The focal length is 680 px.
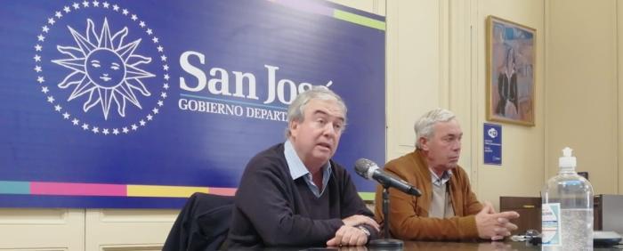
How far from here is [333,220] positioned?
2.11 meters

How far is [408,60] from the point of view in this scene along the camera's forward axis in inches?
165

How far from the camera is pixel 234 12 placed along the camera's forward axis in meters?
3.30

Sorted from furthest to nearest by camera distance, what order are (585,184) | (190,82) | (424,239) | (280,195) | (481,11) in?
(481,11) > (190,82) > (424,239) > (280,195) > (585,184)

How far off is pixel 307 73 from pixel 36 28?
4.60 ft

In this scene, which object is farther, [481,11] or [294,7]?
[481,11]

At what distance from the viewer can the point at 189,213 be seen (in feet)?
8.38

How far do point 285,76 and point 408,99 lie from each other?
102 cm

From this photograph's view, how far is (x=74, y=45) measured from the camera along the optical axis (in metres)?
2.76

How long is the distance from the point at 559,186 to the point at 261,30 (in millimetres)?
2072

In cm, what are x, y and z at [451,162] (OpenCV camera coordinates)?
(60, 16, 290)

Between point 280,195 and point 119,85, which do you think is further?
point 119,85

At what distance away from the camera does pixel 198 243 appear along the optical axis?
250cm

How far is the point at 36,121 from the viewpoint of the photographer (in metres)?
2.65

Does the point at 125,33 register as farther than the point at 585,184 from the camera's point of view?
Yes

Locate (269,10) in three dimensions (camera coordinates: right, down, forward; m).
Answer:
(-0.21, -0.58, 3.44)

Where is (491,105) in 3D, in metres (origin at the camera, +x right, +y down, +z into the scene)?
(1.22, -0.14, 4.62)

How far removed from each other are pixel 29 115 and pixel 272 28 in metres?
1.29

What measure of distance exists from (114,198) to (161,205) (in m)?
0.23

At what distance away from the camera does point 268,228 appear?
6.59 ft

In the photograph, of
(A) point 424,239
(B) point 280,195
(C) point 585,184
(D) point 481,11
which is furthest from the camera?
(D) point 481,11

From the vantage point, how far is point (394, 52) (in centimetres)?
409

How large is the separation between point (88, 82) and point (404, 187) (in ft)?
4.85
